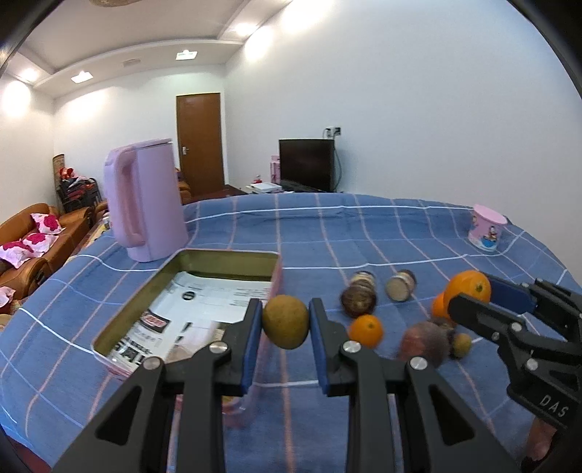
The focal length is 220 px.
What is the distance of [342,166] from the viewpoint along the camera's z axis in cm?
167.7

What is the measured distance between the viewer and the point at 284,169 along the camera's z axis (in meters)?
2.142

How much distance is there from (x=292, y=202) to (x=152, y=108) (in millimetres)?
4219

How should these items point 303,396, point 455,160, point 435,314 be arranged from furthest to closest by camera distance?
point 455,160 > point 435,314 > point 303,396

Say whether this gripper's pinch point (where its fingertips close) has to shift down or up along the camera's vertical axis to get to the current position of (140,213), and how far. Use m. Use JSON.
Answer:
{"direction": "up", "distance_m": 0.095}

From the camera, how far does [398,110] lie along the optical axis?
107.2cm

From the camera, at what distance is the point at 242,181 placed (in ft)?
11.948

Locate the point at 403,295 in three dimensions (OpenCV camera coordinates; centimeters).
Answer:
(14.9, 5.9, 24.7)

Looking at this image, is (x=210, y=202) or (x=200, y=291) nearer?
(x=200, y=291)

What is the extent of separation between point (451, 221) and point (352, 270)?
35.6 cm

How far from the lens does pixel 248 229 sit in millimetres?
443

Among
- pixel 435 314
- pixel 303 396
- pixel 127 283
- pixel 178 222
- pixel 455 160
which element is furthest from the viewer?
pixel 455 160

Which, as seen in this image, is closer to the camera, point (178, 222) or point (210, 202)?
point (178, 222)

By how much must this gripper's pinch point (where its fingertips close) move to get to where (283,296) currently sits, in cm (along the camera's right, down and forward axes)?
(-0.1, -0.9, -1.3)

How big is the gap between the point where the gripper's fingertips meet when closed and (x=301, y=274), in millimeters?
187

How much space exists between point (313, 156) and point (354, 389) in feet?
6.129

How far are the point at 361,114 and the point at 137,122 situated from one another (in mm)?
3771

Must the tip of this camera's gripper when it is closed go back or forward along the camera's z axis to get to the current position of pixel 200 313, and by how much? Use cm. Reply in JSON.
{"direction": "forward", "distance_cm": 11.3}

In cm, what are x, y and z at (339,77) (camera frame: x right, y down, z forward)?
(43.8, -137.0, 135.3)

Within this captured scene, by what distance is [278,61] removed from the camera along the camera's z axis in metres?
1.895

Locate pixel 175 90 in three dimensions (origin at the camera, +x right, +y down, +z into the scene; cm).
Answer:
(-203.7, -295.9, 298.7)

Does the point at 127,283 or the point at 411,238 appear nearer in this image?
the point at 127,283

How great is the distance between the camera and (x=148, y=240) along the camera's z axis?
0.342 metres

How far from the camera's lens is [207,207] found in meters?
0.474

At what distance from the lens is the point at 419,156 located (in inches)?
42.30

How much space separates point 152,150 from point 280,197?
0.925ft

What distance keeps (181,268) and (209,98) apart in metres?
4.485
